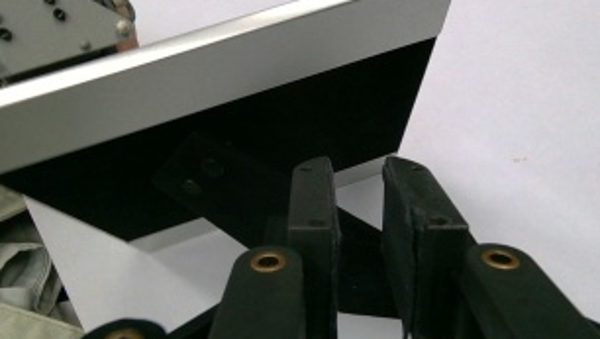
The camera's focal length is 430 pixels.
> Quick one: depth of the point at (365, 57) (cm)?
approx. 15.5 centimeters
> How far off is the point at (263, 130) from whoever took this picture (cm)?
approx. 17.9 centimeters
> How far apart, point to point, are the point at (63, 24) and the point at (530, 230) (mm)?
approx. 253 millimeters
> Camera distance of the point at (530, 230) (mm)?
approx. 232 millimeters
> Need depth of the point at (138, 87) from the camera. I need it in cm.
approx. 13.3 centimeters
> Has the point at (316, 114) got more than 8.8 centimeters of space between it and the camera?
yes
